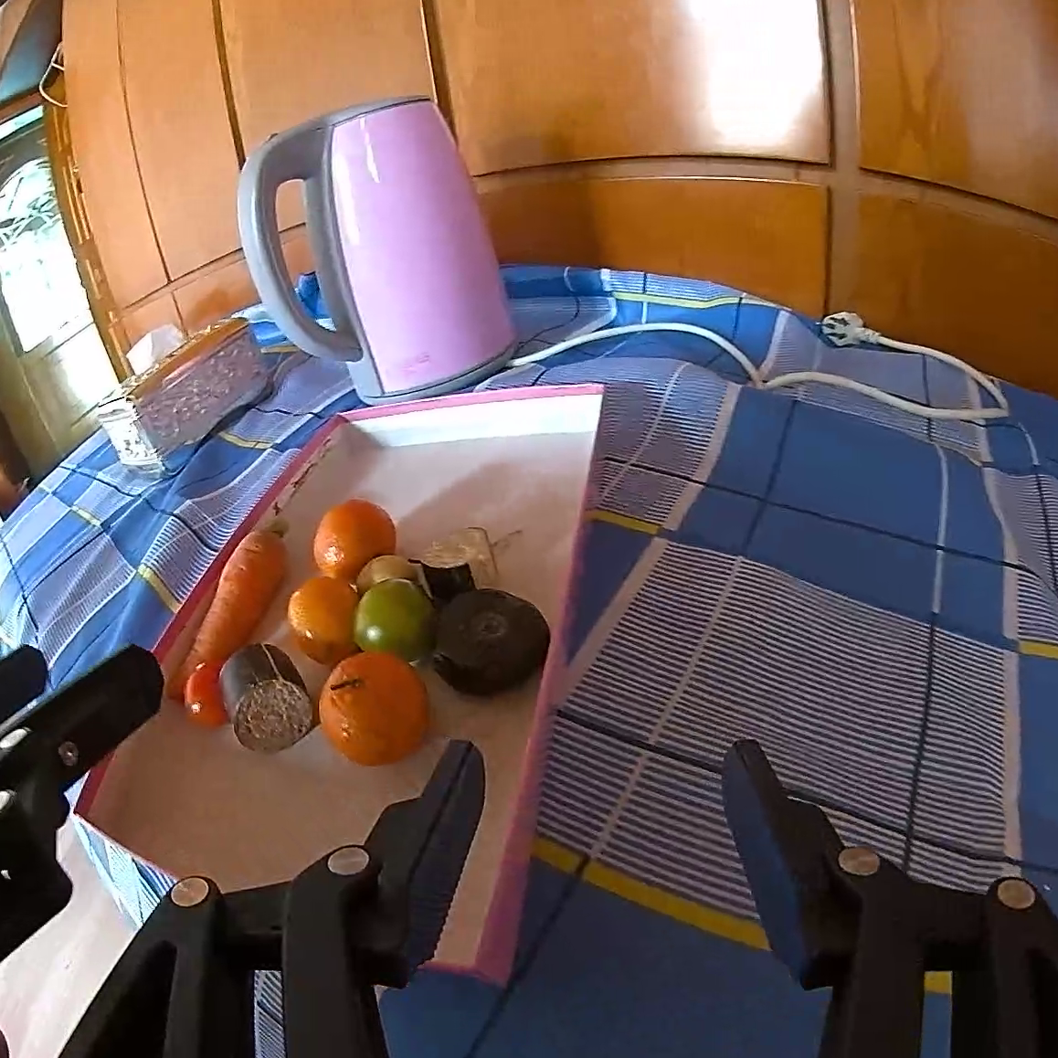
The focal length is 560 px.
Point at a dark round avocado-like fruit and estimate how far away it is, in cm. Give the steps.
Pixel: (489, 633)
Endpoints: (435, 634), (546, 652)
Size in pixels = sqrt((546 - 435)^2 + (652 - 634)^2) = 112 px
Real size ≈ 4.0 cm
Depth = focal length * real size / size in pixels = 560 * 4.0 / 112 = 20.0 cm
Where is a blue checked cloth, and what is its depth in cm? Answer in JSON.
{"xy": [1027, 646], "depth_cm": 19.8}
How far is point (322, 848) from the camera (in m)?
0.160
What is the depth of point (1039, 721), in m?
0.172
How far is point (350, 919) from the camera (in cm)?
6.3
